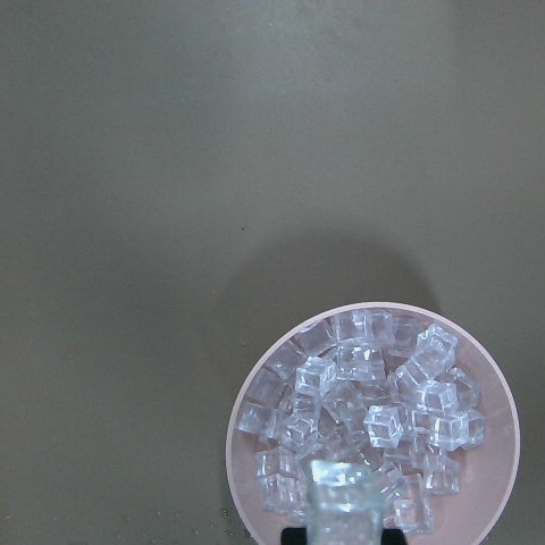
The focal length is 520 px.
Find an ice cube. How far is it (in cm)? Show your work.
Location: (383, 425)
Edge pixels: (383, 405), (383, 446)
Size in pixels = 446 - 405 = 41 px
True size ≈ 2.9 cm
Depth = focal length × true size / size in pixels = 520 × 2.9 / 41 = 36.8 cm
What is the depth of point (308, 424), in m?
0.387
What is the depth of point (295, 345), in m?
0.352
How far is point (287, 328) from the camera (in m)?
0.432
